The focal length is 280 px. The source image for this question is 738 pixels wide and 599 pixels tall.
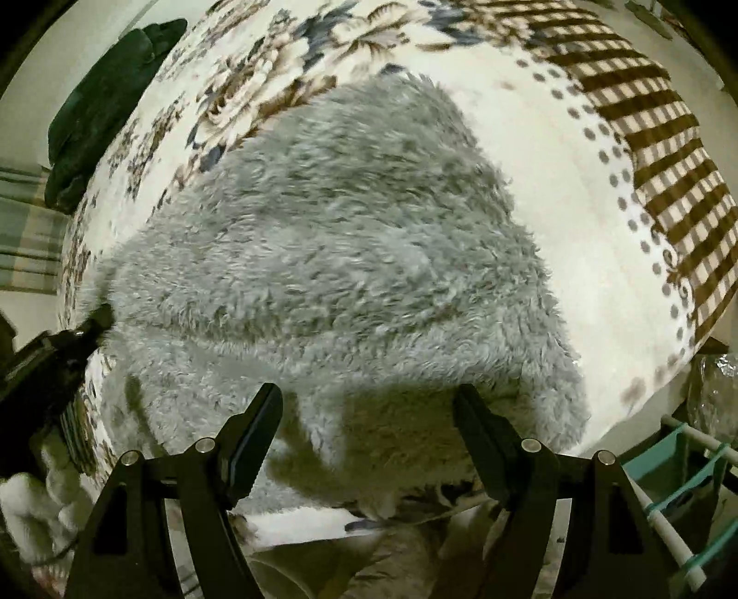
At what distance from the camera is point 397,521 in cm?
20.6

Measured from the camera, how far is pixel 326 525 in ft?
0.748

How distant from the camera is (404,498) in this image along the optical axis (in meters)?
0.202

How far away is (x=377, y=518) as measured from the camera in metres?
0.212

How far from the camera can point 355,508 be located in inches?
8.51

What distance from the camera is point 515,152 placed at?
0.155 m

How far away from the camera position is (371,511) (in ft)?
0.697

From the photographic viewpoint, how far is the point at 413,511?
0.201 meters

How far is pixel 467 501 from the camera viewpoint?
187 millimetres
